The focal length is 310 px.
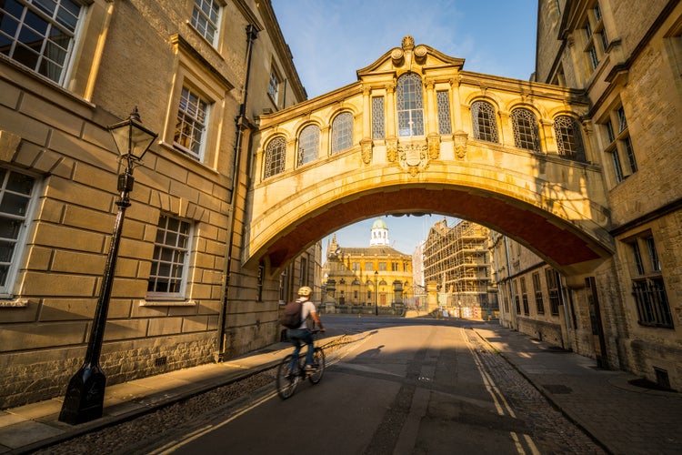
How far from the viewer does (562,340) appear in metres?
12.8

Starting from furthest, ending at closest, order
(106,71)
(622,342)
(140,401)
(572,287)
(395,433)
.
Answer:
(572,287) > (622,342) > (106,71) > (140,401) > (395,433)

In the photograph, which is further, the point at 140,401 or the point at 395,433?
the point at 140,401

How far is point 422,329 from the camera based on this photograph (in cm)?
2106

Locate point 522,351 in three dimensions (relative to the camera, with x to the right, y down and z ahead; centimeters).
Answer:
(699, 478, 1191)

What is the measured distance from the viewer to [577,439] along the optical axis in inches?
173

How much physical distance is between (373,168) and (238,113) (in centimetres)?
552

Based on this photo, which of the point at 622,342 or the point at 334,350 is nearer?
the point at 622,342

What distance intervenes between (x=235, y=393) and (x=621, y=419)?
685 centimetres

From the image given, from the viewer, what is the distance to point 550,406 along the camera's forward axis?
587cm

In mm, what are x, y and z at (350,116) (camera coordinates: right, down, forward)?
(371, -4294, 12023)

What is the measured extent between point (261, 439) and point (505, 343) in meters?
13.7

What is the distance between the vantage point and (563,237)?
10500 mm

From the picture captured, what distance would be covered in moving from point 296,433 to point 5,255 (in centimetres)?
581

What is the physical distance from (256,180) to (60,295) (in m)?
7.48

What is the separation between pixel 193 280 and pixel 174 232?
1473 millimetres

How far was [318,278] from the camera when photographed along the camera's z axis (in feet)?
214

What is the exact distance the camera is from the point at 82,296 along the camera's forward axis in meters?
6.14

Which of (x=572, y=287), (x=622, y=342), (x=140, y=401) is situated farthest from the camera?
(x=572, y=287)

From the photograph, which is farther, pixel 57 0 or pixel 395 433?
pixel 57 0

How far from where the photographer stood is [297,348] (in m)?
6.35

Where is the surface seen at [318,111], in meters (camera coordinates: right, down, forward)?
(-0.90, -4.67, 12.47)

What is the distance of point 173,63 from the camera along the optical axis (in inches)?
350
